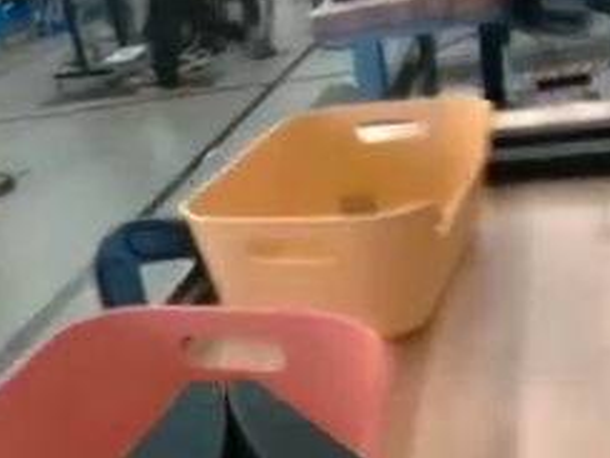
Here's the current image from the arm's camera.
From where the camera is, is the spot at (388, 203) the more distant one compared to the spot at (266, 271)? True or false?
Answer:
true
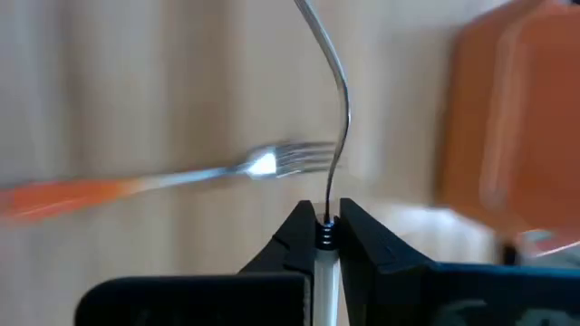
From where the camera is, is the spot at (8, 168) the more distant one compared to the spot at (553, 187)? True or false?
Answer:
false
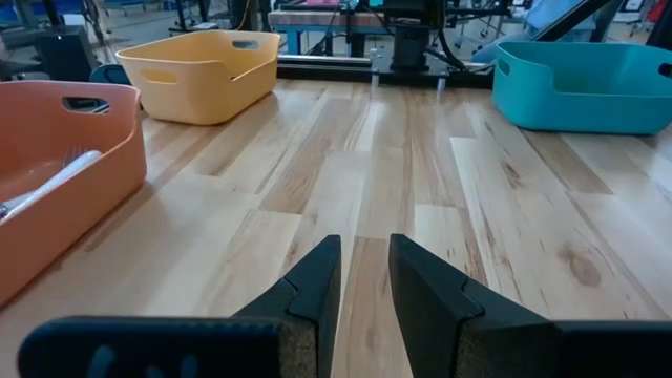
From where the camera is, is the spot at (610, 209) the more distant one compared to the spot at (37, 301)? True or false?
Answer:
true
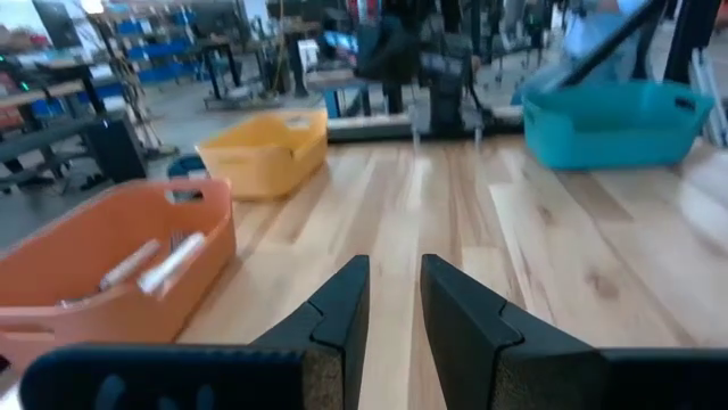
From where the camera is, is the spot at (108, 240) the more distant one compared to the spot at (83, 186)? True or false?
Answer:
false
